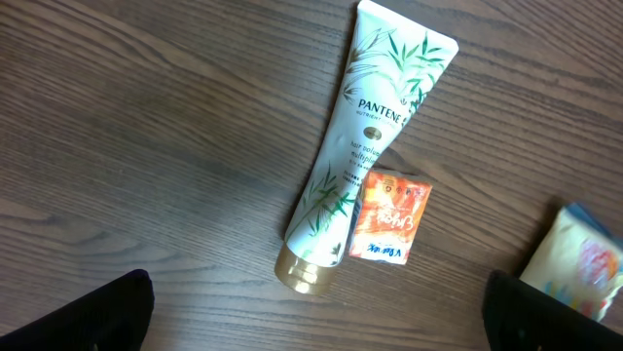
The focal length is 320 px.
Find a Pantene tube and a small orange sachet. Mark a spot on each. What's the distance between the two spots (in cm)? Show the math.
Pantene tube: pixel (401, 54), depth: about 21.2 cm
Small orange sachet: pixel (392, 195), depth: about 24.7 cm
Gap in the image plane: about 9.7 cm
Depth gap = 24.7 - 21.2 = 3.5 cm
Distance = sqrt(gap in the image plane^2 + depth gap^2) = sqrt(9.7^2 + 3.5^2) = 10.3 cm
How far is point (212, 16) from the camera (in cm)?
22.0
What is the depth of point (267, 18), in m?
0.224
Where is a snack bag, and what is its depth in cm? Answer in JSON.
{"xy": [574, 269], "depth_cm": 29.1}
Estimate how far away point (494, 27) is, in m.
0.241
